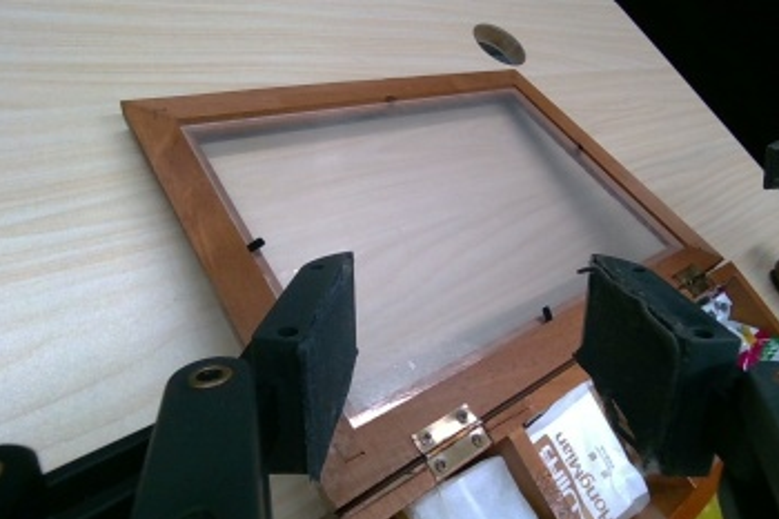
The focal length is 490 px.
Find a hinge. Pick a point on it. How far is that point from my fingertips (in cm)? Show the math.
Where the fingertips would meet: at (472, 299), depth ≈ 11.4 cm
Hinge: at (452, 439), depth ≈ 15.8 cm
Ahead = object depth - fingertip depth = 15.8 - 11.4 = 4.4 cm
Right of the fingertips ≈ -0.3 cm
Down from the fingertips ≈ 4.9 cm
Straight-line distance = √(ahead² + right² + down²) = √(4.4² + (-0.3)² + 4.9²) = 6.6 cm
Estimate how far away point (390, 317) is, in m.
0.229
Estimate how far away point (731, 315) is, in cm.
27.5
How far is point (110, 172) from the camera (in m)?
0.209
